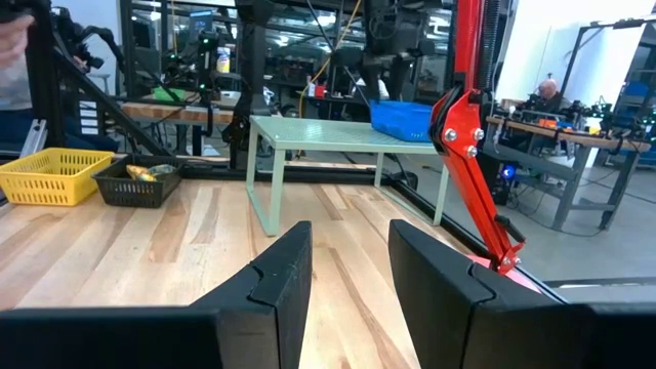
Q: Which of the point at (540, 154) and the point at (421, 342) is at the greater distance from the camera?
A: point at (540, 154)
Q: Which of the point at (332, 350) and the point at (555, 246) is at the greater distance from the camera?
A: point at (555, 246)
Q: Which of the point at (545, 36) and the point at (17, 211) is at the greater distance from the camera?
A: point at (545, 36)
